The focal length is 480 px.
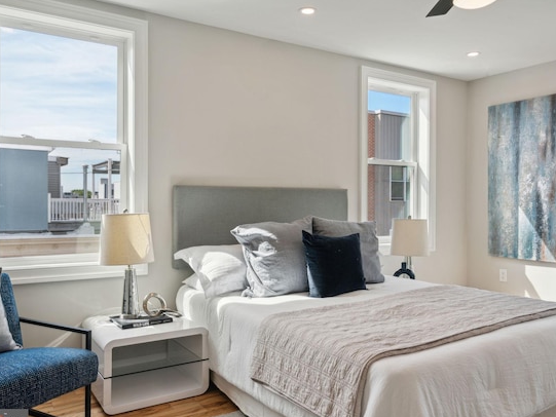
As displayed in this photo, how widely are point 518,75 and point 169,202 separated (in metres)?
3.65

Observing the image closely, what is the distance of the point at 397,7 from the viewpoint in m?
3.29

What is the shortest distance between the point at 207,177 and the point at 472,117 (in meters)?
3.18

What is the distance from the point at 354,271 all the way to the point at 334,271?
0.53 ft

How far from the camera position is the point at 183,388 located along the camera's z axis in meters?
2.93

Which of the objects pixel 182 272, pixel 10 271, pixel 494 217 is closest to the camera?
pixel 10 271

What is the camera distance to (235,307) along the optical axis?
2780 millimetres

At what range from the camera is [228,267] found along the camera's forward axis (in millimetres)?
3154

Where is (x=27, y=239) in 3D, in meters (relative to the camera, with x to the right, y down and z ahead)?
(-1.61, 0.20, 3.13)

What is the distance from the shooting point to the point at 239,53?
381cm

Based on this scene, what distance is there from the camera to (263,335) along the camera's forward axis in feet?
7.92

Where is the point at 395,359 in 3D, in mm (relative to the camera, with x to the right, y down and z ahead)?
(451, 584, 1847)

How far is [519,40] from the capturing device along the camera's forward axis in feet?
12.9

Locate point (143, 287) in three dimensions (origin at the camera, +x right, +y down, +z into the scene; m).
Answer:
(-0.95, 0.55, 3.41)

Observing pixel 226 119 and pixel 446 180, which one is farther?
pixel 446 180

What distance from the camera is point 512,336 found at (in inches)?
84.7

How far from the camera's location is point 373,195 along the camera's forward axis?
15.6 feet

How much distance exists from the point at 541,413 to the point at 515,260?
2.89m

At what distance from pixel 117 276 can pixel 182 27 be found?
1856mm

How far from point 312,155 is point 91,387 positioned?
2478 millimetres

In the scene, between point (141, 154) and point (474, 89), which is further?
point (474, 89)

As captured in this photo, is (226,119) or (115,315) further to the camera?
(226,119)

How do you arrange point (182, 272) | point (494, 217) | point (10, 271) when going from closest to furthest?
point (10, 271), point (182, 272), point (494, 217)
